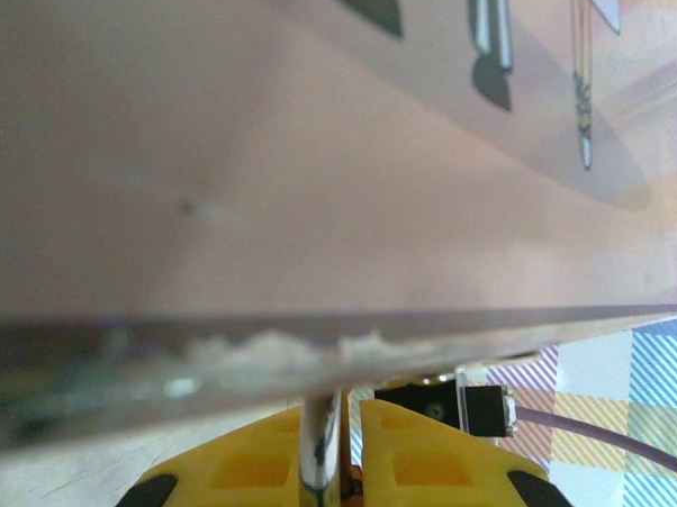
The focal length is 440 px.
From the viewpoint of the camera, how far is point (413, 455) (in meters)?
0.070

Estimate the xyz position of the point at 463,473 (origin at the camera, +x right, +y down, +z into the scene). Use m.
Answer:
(0.018, 0.032, 0.063)

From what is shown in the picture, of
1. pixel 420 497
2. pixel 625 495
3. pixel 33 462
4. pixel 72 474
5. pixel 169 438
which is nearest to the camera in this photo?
pixel 420 497

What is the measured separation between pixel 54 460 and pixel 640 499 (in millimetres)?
657

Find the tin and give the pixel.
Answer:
[319,155]

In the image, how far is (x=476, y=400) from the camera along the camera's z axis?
208mm

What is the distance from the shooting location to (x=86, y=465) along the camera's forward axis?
0.196 meters

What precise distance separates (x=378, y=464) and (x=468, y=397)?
0.522ft

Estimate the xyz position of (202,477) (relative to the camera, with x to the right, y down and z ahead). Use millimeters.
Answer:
(-19, 31, 61)

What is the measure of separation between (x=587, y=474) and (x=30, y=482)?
0.620 metres

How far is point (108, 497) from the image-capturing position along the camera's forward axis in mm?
216

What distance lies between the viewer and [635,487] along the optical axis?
1.804 ft

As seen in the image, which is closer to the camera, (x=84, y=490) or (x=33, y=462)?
(x=33, y=462)

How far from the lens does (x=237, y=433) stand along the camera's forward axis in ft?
0.241

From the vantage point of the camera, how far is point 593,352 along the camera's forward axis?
0.573 metres

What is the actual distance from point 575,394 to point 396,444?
1.977ft

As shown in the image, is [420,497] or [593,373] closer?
[420,497]

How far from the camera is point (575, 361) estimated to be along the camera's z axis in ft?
1.888

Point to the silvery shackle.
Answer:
(319,447)
